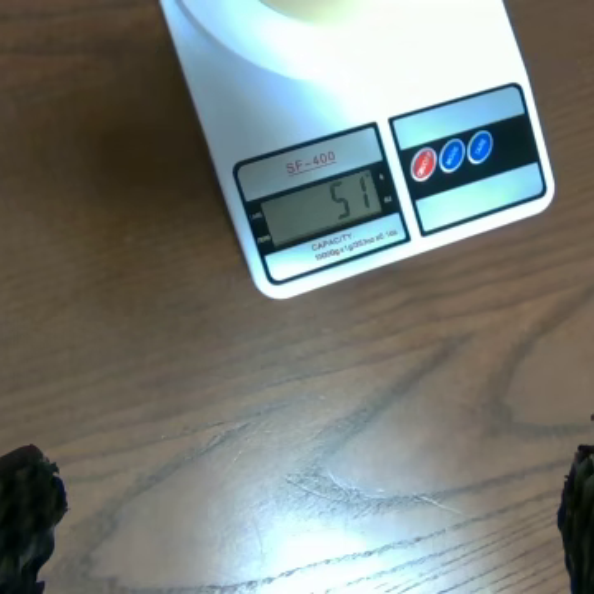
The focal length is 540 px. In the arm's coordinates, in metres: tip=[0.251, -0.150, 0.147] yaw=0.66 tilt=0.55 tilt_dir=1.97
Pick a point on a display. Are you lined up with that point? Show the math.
Display: at (337, 203)
Going straight down, the gripper lands at: (261, 394)
Error right in the picture: about 0.031 m
Error up in the picture: about 0.085 m
Picture right, in the arm's axes = (cos(yaw), sin(yaw)) = (cos(0.66), sin(0.66)) = (0.790, 0.613)
Picture up, in the arm's axes = (-sin(yaw), cos(yaw)) = (-0.613, 0.790)
Move = error right * picture right + error up * picture up = 0.031 * (0.790, 0.613) + 0.085 * (-0.613, 0.790) = (-0.028, 0.086) m
Goal = tip + move = (0.251, -0.150) + (-0.028, 0.086) = (0.223, -0.064) m
Length of the move = sqrt((-0.028)^2 + 0.086^2) = 0.090 m
Lined up (within 0.02 m)? 0.090 >= 0.02, so no
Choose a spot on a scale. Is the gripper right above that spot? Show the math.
Scale: at (363, 98)
Going straight down, the gripper lands at: (261, 394)
Error right in the picture: about 0.040 m
Error up in the picture: about 0.132 m
Picture right, in the arm's axes = (cos(yaw), sin(yaw)) = (cos(0.66), sin(0.66)) = (0.790, 0.613)
Picture up, in the arm's axes = (-sin(yaw), cos(yaw)) = (-0.613, 0.790)
Move = error right * picture right + error up * picture up = 0.040 * (0.790, 0.613) + 0.132 * (-0.613, 0.790) = (-0.049, 0.129) m
Goal = tip + move = (0.251, -0.150) + (-0.049, 0.129) = (0.202, -0.021) m
Length of the move = sqrt((-0.049)^2 + 0.129^2) = 0.138 m
Lined up (within 0.02 m)? 0.138 >= 0.02, so no
